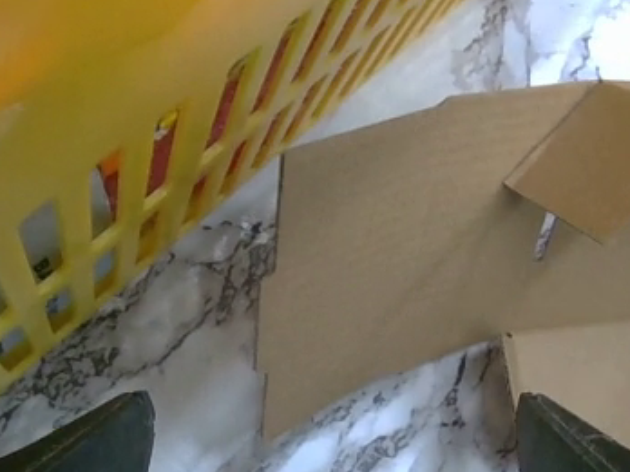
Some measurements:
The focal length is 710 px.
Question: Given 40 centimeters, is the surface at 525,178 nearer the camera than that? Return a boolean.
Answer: true

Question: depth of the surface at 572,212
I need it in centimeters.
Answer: 17.3 centimeters

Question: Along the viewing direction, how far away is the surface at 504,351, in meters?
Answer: 0.246 meters

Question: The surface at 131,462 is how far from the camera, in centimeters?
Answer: 13.5 centimeters

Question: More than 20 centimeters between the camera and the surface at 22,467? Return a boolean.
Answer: false

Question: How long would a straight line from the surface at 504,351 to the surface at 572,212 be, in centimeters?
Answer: 8.7 centimeters

